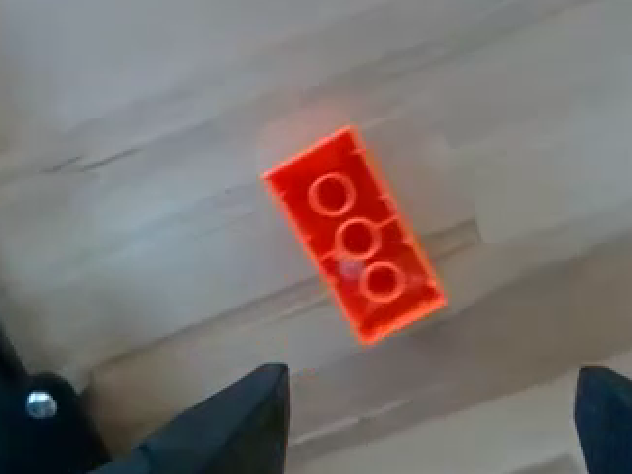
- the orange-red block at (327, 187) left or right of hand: left
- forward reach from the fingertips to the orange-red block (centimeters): 10.2
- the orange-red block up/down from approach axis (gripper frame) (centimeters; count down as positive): -1.7
